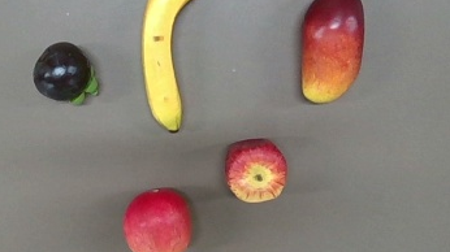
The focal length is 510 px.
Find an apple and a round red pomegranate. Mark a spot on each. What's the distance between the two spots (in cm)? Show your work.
Apple: pixel (256, 164), depth ≈ 52.7 cm
Round red pomegranate: pixel (158, 218), depth ≈ 54.0 cm
Offset across the image ≈ 12.0 cm
Depth offset = 54.0 − 52.7 = 1.3 cm
Straight-line distance = √(offset across the image² + depth offset²) = √(12.0² + 1.3²) = 12.1 cm
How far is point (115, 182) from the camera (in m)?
0.595
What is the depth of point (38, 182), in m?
0.597
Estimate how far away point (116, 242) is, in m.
0.608
